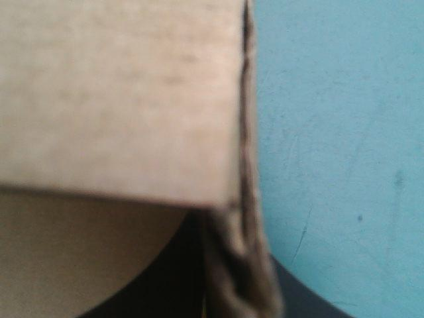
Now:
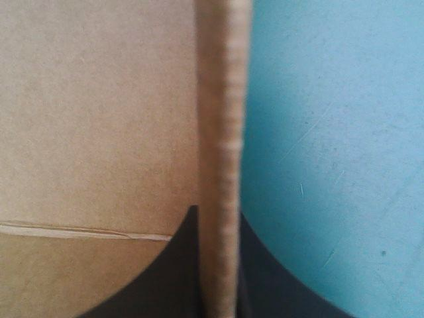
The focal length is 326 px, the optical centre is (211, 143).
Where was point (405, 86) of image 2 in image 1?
[337, 42]
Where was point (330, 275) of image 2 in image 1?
[307, 259]
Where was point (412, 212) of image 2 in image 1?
[377, 166]
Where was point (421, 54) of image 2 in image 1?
[344, 10]
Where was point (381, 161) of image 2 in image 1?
[332, 119]
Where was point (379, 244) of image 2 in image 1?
[352, 209]
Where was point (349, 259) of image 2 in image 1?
[324, 234]
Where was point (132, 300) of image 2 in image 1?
on the gripper
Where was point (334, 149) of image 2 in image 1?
[282, 116]
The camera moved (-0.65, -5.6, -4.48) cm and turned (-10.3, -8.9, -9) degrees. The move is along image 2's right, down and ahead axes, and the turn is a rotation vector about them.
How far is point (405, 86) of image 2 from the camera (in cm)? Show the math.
In image 1: (337, 42)
Lens distortion: small
With the camera's turn undone = (337, 42) rotated by (10.3, 8.9, 9) degrees = (434, -9)
Disparity in y = -9 - 86 = -95 px
Pixels from centre = -9 - 143 = -152 px
Depth = (focal length * move down - pixels from centre * move ahead) / disparity = (326 * (-5.6) - (-152) * (-4.48)) / (-95) = (-1825.6 - 680.96) / (-95) = -2506.56 / (-95) = 26.4 cm
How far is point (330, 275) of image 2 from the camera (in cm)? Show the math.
In image 1: (307, 259)
Lens distortion: small
With the camera's turn undone = (307, 259) rotated by (10.3, 8.9, 9) degrees = (343, 218)
Disparity in y = 218 - 275 = -57 px
Pixels from centre = 218 - 143 = 75 px
Depth = (focal length * move down - pixels from centre * move ahead) / disparity = (326 * (-5.6) - 75 * (-4.48)) / (-57) = (-1825.6 - (-336)) / (-57) = -1489.6 / (-57) = 26.1 cm
